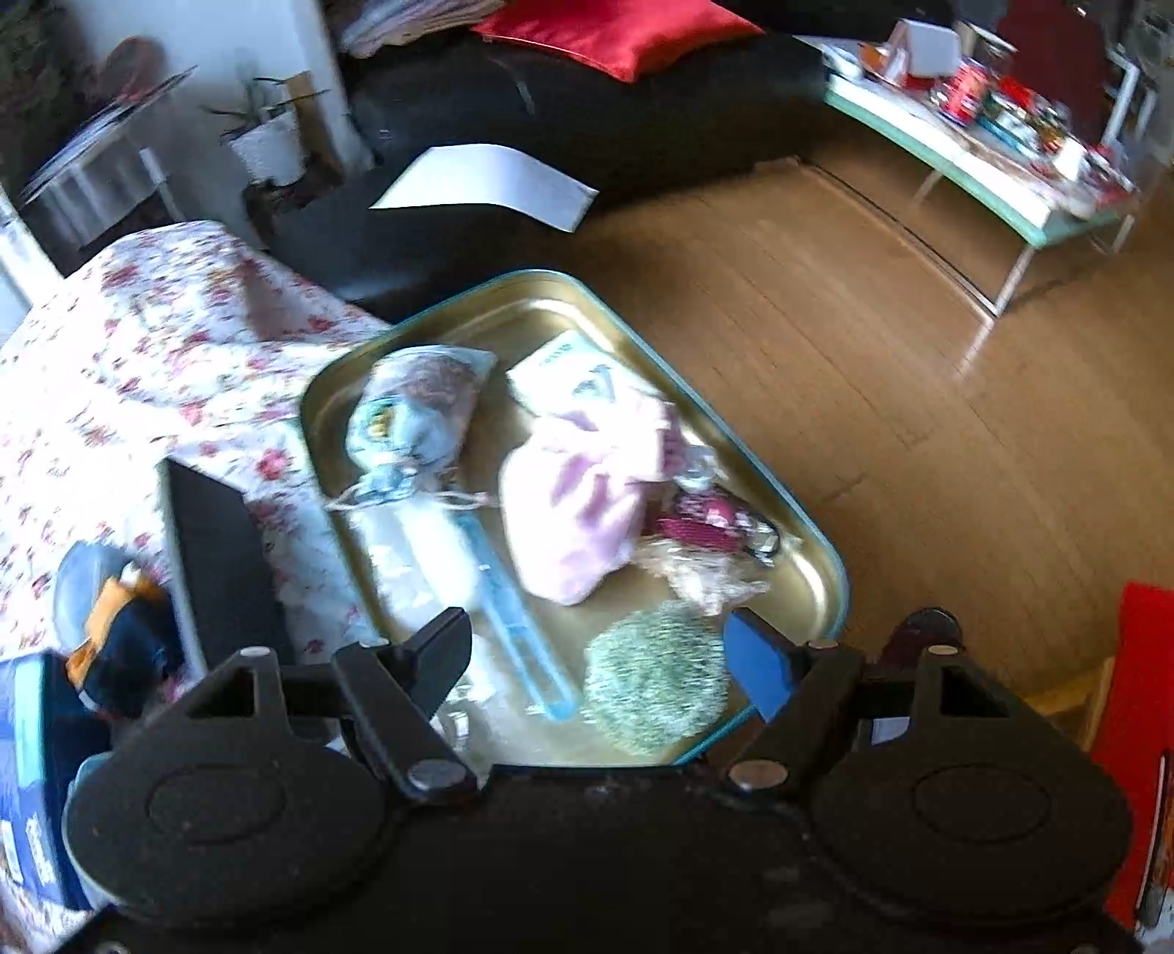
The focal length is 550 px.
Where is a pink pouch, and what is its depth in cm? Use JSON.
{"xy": [577, 481], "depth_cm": 21.8}
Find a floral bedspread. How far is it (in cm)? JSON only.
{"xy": [185, 346], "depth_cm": 34.1}
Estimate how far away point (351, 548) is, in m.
0.246
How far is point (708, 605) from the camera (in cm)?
21.9
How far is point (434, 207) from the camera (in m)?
0.572
